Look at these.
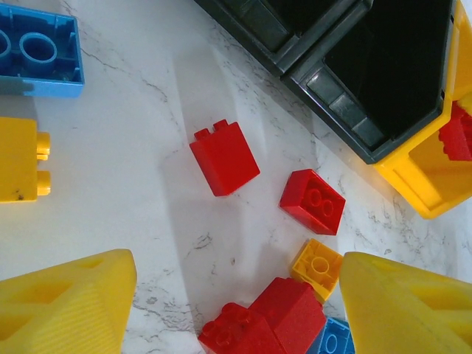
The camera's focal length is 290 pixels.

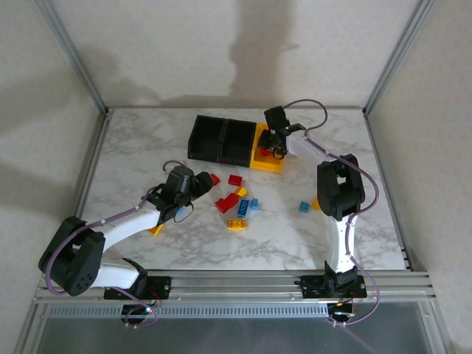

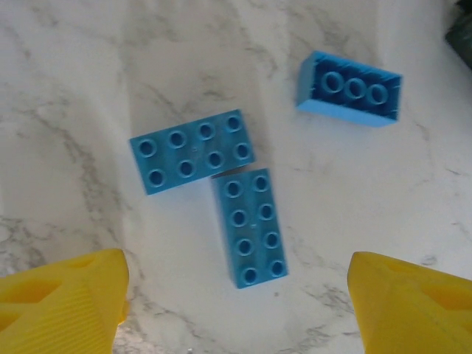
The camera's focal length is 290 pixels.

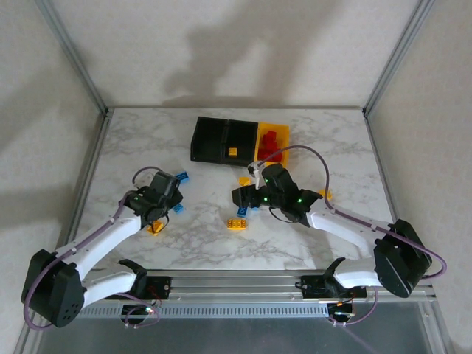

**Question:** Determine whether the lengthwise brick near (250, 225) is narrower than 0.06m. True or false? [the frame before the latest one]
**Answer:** True.

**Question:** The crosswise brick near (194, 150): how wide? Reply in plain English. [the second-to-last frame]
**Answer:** Looks like 0.030m.

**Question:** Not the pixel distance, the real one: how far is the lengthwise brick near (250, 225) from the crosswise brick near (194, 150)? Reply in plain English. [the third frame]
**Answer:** My estimate is 0.052m.

